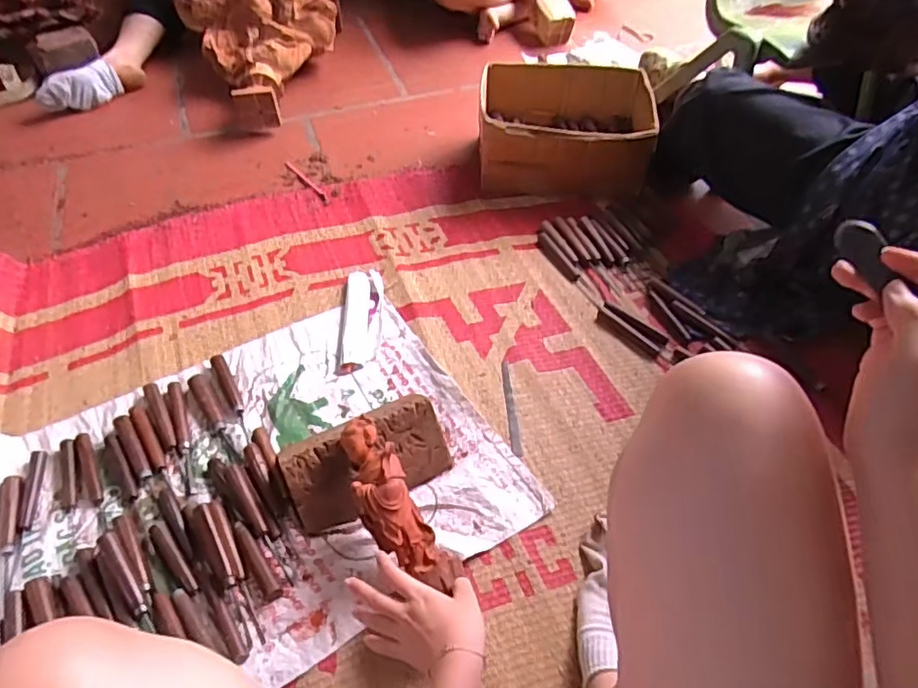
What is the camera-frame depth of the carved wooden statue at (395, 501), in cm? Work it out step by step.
Edges: (349, 421), (449, 595)
Physical span parallel to the image plane ≈ 23.2 cm
Span in the image = √((449 - 349)² + (595 - 421)²) = 201 px
Focal length ≈ 600 px
Depth = focal length · physical span / span in the image = 600 · 23.2 / 201 = 69.3 cm
